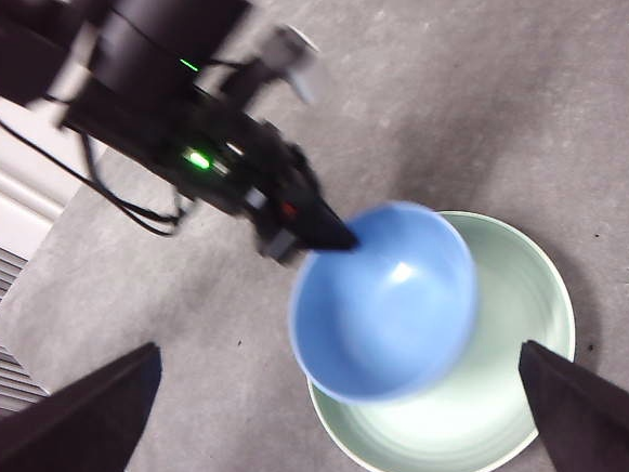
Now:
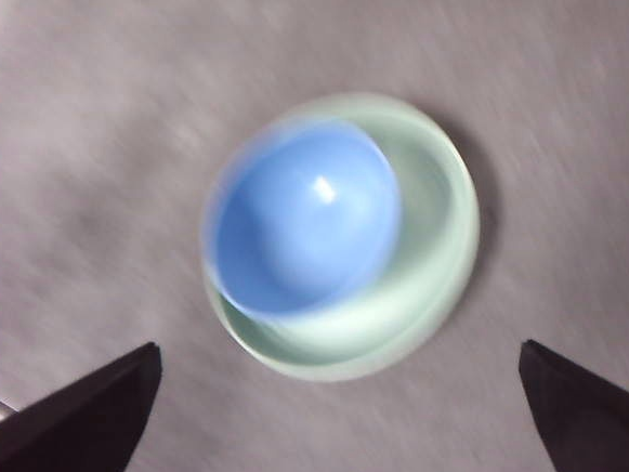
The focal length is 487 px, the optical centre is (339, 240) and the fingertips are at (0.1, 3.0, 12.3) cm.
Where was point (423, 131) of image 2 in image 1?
[522, 240]
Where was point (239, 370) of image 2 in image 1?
[321, 457]
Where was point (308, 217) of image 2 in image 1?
[385, 296]
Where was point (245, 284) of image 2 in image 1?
[318, 353]
